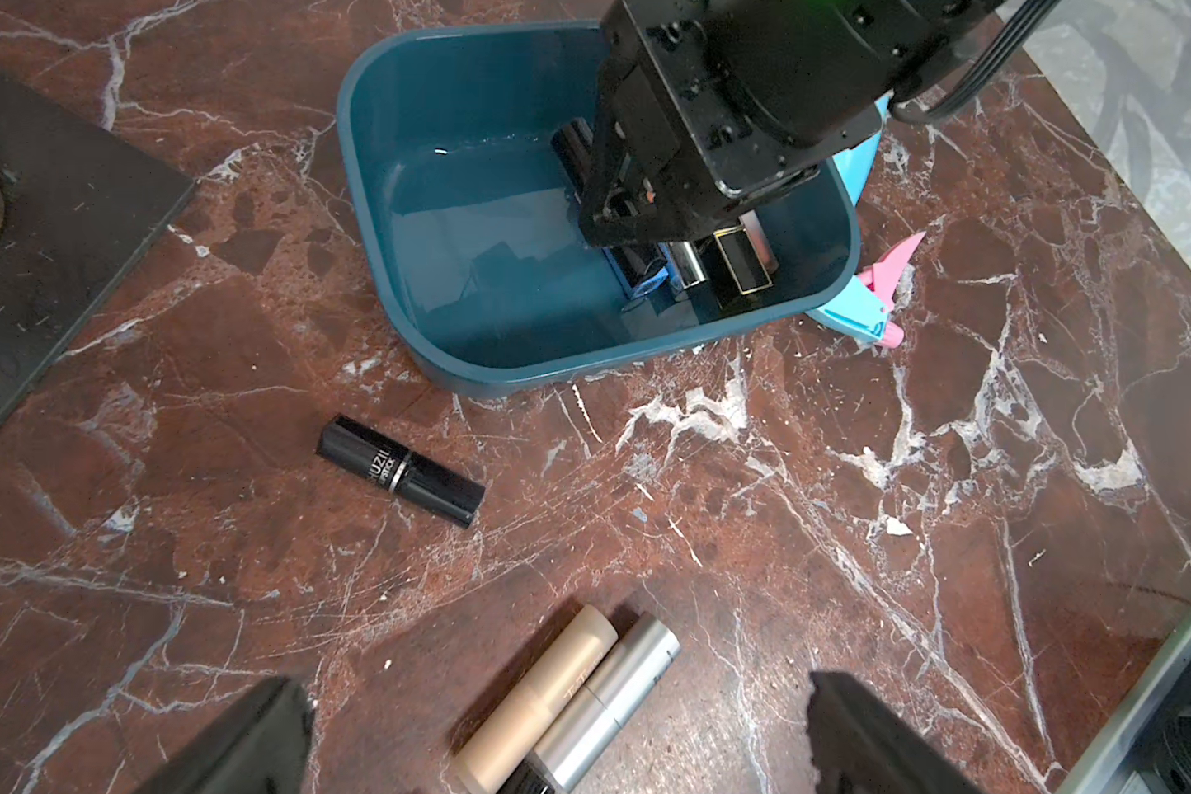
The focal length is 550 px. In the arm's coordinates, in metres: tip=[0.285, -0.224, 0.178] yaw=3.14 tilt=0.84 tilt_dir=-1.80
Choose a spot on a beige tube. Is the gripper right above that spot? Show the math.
Beige tube: pixel (505, 737)
Where the gripper would land: (461, 641)
Gap right in the image ≈ 0.018 m
Gap up in the image ≈ -0.033 m
Image right, in the arm's axes = (cos(yaw), sin(yaw)) = (cos(3.14), sin(3.14)) = (-1.000, 0.002)
Image up, in the arm's axes = (-sin(yaw), cos(yaw)) = (-0.002, -1.000)
Move = gap right × image right + gap up × image up = 0.018 × (-1.000, 0.002) + (-0.033) × (-0.002, -1.000) = (-0.018, 0.033) m
Target = tip + move = (0.285, -0.224) + (-0.018, 0.033) = (0.267, -0.191) m
Length of the move = √((-0.018)² + 0.033²) = 0.038 m
Lined up (within 0.02 m)? 0.038 ≥ 0.02, so no
